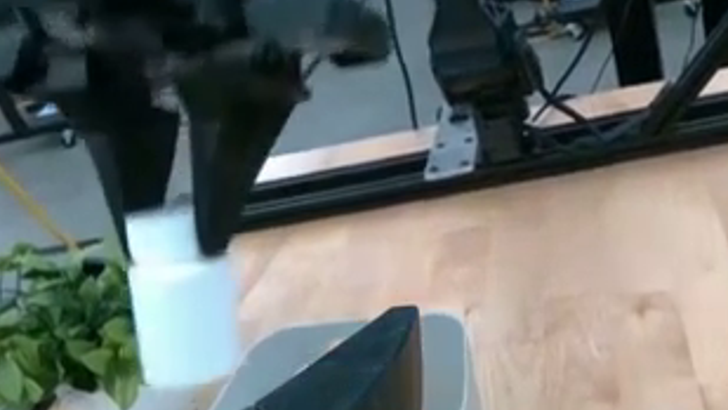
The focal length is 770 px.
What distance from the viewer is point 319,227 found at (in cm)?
80.0

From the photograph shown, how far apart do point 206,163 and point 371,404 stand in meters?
0.26

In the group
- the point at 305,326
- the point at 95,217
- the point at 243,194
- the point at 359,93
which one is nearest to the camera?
the point at 243,194

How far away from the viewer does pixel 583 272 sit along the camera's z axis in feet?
1.90

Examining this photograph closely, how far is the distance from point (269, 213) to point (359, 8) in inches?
21.66

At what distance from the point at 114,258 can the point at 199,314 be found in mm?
220

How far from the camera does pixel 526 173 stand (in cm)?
73.8

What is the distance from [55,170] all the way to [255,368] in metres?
4.28

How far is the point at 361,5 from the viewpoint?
0.30 metres

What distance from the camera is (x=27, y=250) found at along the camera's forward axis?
55.0 centimetres

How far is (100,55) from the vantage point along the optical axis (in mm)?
336

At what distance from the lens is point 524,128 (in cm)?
75.2

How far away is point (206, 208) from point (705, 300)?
35.2 cm

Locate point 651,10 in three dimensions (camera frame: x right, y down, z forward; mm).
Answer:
(457, -312, 1155)

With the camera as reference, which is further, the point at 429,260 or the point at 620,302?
the point at 429,260

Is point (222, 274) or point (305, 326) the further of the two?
point (305, 326)

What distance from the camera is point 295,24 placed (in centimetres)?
29.2

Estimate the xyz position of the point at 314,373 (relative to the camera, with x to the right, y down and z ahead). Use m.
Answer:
(-0.005, 0.018, 0.085)

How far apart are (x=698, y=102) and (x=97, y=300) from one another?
0.57 meters

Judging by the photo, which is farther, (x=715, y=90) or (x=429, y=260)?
(x=715, y=90)

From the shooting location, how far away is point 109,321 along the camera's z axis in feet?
1.70

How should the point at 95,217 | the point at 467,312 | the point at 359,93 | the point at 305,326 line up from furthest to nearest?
1. the point at 359,93
2. the point at 95,217
3. the point at 467,312
4. the point at 305,326

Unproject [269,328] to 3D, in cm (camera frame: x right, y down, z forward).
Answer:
(-7.5, 10.3, 66.4)
